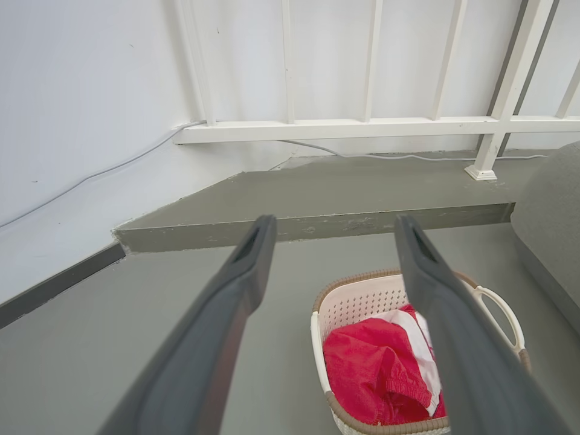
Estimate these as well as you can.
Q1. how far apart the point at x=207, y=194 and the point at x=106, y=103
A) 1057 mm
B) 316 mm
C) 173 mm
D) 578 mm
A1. B

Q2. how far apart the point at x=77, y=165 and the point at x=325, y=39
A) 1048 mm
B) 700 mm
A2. B

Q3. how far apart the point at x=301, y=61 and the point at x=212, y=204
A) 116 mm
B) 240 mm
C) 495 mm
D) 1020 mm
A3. C

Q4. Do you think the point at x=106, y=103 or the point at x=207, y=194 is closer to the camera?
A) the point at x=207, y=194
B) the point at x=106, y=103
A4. B

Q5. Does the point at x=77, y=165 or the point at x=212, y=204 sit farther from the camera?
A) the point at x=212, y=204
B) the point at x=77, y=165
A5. A

